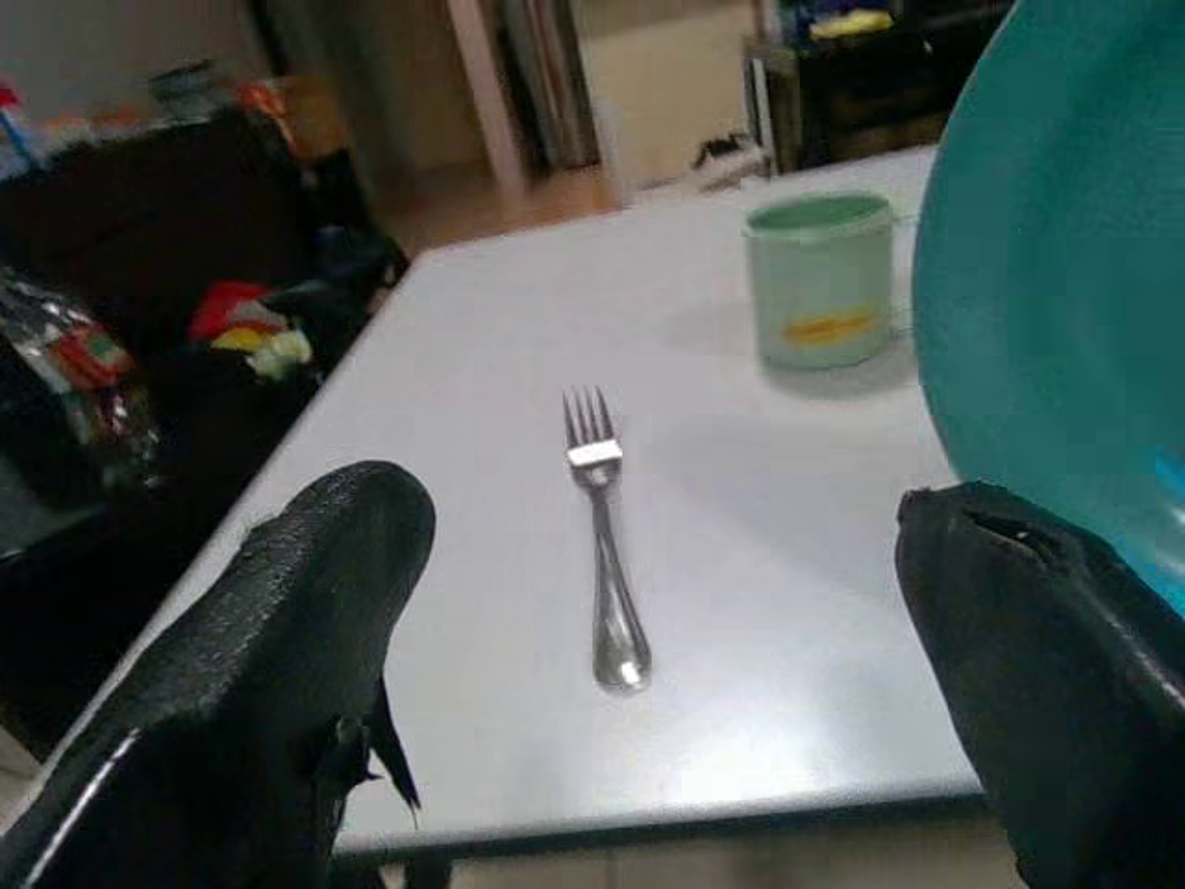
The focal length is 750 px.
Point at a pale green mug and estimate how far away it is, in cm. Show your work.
Position in the image: (819, 278)
Edges: (750, 286), (892, 276)
Apparent size = sqrt((892 - 750)^2 + (286 - 276)^2) = 142 px
Physical size: about 7.5 cm
Depth = focal length * physical size / apparent size = 750 * 7.5 / 142 = 39.6 cm
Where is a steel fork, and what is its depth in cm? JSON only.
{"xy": [606, 558], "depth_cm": 32.5}
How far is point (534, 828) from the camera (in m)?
0.23
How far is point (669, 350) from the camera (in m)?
0.49
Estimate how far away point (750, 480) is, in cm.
34.8
